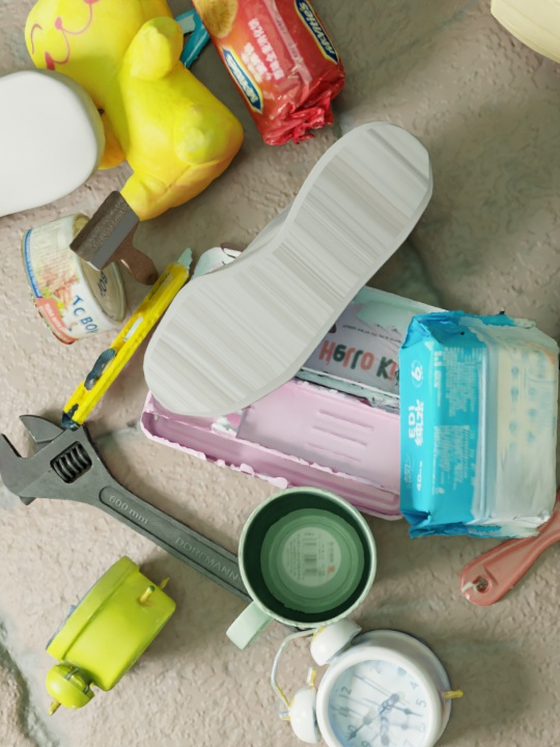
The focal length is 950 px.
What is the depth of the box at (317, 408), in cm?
66.4
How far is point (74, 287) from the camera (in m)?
0.65
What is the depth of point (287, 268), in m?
0.59
